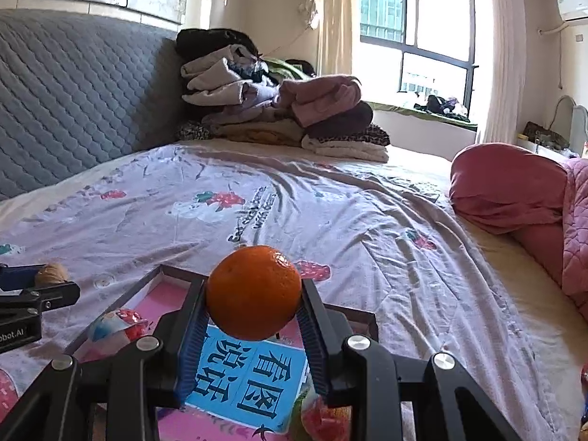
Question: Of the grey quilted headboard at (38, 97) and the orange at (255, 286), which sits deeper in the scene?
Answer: The grey quilted headboard is deeper.

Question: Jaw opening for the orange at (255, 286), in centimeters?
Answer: Best guess: 3.5 centimeters.

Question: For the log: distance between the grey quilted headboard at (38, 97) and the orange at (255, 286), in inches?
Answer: About 36.1 inches.

